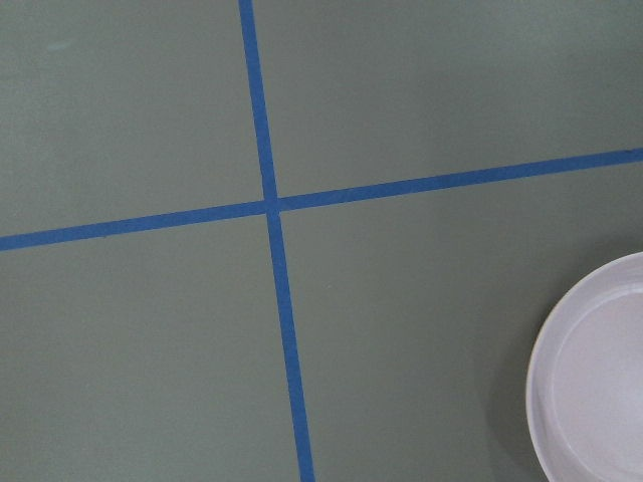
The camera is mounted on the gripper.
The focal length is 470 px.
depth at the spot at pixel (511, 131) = 34.6 centimetres.
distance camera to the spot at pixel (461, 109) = 34.7 centimetres.
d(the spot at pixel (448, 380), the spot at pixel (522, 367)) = 5.4 centimetres.
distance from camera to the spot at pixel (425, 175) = 34.4 centimetres.
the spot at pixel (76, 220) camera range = 34.1 centimetres.
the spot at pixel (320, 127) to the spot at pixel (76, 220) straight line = 19.2 centimetres.
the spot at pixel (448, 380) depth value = 33.4 centimetres.
